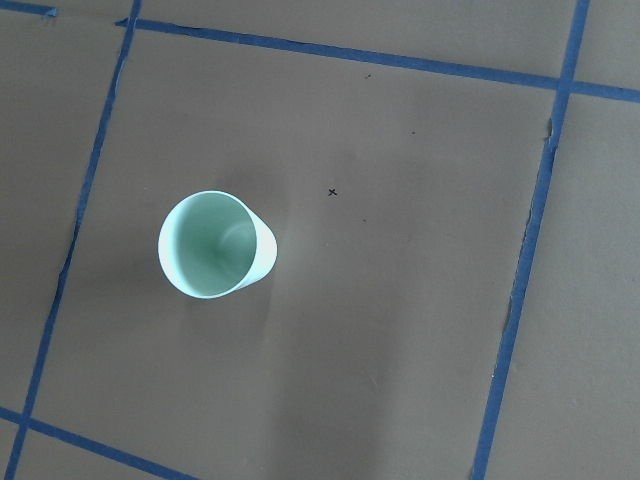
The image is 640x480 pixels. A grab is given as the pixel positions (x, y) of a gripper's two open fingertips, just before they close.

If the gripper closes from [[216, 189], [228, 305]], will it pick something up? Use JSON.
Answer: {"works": true}

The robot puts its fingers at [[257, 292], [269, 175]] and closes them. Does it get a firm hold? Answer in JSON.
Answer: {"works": false, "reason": "off_balance"}

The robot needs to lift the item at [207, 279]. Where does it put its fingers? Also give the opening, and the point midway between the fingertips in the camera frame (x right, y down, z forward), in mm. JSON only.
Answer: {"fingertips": [[211, 305], [234, 189]], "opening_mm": 90, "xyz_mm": [-75, 7, 353]}

